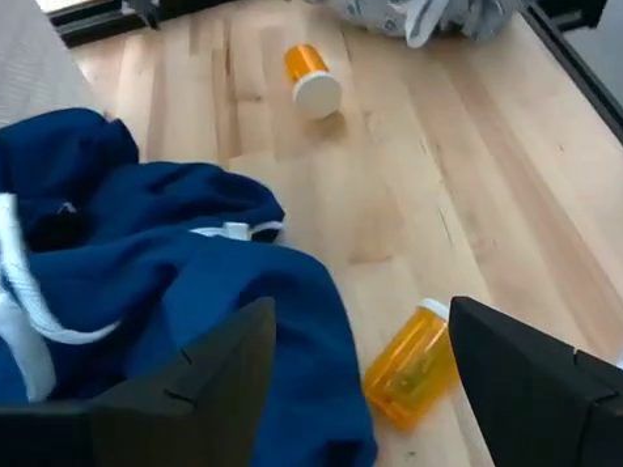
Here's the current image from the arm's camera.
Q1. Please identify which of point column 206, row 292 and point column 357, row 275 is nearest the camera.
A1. Point column 206, row 292.

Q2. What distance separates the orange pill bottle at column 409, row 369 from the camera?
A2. 24 cm.

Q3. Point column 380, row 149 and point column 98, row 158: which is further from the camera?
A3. Point column 380, row 149.

